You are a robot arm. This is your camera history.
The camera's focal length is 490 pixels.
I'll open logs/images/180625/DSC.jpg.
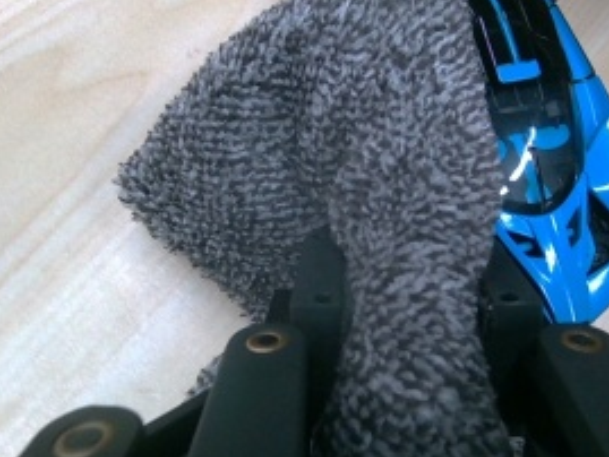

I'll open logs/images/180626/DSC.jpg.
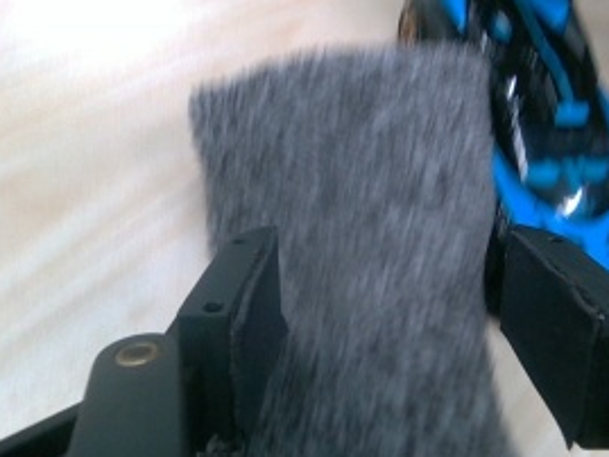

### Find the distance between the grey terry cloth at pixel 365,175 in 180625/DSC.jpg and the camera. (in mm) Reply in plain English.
Roughly 85 millimeters from the viewpoint.

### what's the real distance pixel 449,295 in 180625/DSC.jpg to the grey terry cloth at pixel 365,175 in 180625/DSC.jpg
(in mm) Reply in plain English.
About 26 millimeters.

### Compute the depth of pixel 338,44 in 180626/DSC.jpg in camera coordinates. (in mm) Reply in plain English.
Around 195 millimeters.

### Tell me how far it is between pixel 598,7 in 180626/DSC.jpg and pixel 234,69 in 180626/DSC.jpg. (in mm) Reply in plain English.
Roughly 179 millimeters in a straight line.

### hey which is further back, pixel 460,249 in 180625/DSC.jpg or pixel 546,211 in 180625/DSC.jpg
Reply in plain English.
It would be pixel 546,211 in 180625/DSC.jpg.

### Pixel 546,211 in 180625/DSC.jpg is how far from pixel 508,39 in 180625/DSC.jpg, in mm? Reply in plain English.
It's about 39 millimeters.

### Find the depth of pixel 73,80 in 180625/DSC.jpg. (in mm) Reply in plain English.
Maybe 139 millimeters.

